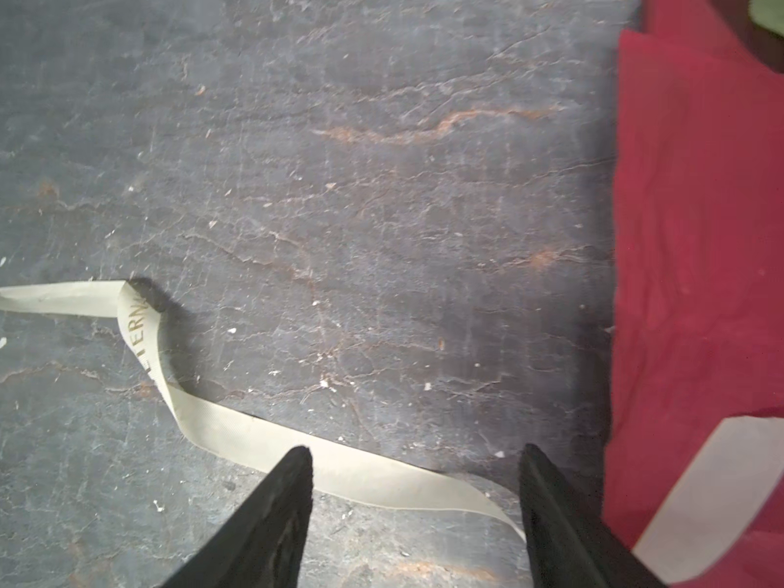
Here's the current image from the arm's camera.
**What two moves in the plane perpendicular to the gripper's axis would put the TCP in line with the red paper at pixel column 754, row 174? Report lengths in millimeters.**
Right by 192 mm, then up by 54 mm

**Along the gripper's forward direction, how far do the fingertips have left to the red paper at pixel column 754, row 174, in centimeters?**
12.6 cm

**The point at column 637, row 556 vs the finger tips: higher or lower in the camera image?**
Lower

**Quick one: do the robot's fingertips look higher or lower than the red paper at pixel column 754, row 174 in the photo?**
Lower

